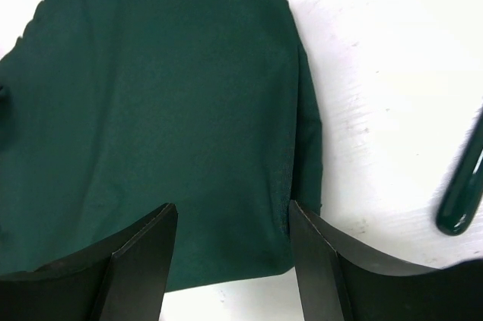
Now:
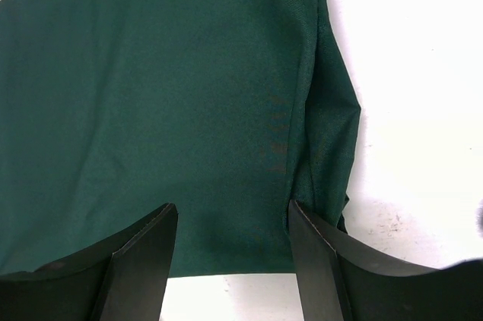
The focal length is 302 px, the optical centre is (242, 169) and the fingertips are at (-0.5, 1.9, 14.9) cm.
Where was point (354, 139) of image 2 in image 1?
[320, 152]
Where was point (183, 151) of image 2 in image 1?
[178, 172]
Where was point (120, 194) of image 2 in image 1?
[121, 218]
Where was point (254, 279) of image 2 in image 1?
[247, 289]
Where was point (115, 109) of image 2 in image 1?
[114, 140]
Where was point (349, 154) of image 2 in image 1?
[318, 166]
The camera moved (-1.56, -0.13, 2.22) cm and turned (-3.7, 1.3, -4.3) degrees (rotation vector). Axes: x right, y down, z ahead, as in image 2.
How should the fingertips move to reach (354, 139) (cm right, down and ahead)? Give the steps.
Same point in image 1: (320, 152)
Lens distortion: small
Corrected for the turn = (320, 152) rotated by (3.7, -1.3, 4.3) degrees = (315, 138)
Parallax in x = 315 - 354 = -39 px
Pixels from centre = 315 - 242 = 73 px
Depth = (focal length * move right - pixels from centre * move ahead) / parallax = (302 * (-1.56) - 73 * 2.22) / (-39) = (-471.12 - 162.06) / (-39) = -633.18 / (-39) = 16.2 cm
Right of the camera = (x - centre x) * depth / focal length = (354 - 242) * 16.2 / 302 = 6.0 cm
Down from the camera = (y - centre y) * depth / focal length = (139 - 169) * 16.2 / 302 = -1.6 cm
From the fingertips = (right, down, depth) - fingertips = (6.0, -1.6, 16.2) - (-0.5, 1.9, 14.9) = (6.5, -3.5, 1.3) cm
Between the fingers? no
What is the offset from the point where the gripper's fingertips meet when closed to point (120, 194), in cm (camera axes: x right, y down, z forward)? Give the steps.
Same point in image 1: (121, 218)
Lens distortion: small
Corrected for the turn = (121, 218) rotated by (3.7, -1.3, 4.3) degrees = (111, 189)
Parallax in x = 111 - 120 = -9 px, too small to triangulate
Depth by eye ~ 24.1 cm
Right of the camera = (x - centre x) * depth / focal length = (120 - 242) * 24.1 / 302 = -9.7 cm
Down from the camera = (y - centre y) * depth / focal length = (194 - 169) * 24.1 / 302 = 2.0 cm
From the fingertips = (right, down, depth) - fingertips = (-9.7, 2.0, 24.1) - (-0.5, 1.9, 14.9) = (-9.2, 0.1, 9.2) cm
Between the fingers? no
